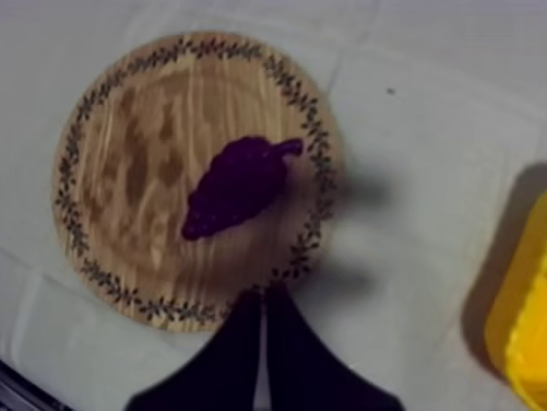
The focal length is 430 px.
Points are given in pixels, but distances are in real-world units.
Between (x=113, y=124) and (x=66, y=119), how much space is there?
2.60 inches

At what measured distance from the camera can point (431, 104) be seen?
395mm

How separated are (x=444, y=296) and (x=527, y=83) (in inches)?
9.77

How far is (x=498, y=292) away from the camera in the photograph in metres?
0.364

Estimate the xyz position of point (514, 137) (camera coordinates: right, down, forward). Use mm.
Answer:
(247, -71, 382)

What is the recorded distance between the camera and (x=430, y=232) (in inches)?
14.88

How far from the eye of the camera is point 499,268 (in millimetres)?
367

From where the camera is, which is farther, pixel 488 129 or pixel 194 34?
pixel 194 34

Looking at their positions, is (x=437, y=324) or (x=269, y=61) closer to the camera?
(x=437, y=324)

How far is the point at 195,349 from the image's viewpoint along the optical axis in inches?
15.09

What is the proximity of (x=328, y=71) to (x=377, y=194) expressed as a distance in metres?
0.133

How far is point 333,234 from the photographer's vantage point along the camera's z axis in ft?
1.268

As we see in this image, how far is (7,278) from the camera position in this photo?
0.419m

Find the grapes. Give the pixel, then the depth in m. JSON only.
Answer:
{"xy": [233, 186], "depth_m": 0.358}

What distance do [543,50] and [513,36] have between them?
0.040 meters

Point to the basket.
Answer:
(523, 251)

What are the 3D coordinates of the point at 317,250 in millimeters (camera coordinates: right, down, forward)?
(39, 40, 374)

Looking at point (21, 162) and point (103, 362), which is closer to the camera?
point (103, 362)

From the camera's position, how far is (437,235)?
1.236 ft
